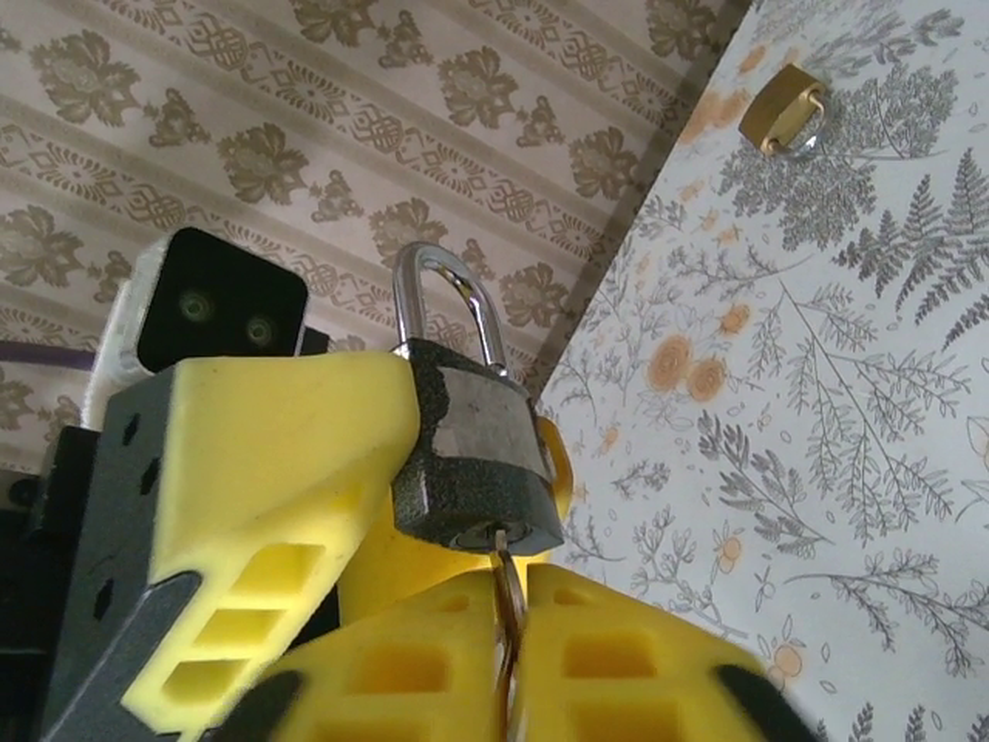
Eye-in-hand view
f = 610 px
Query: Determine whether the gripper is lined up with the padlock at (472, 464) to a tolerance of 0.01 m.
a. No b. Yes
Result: a
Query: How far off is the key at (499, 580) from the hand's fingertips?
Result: 1.1 cm
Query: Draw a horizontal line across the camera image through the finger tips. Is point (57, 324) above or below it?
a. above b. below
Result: a
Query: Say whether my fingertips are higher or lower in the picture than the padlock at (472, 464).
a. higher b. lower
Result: b
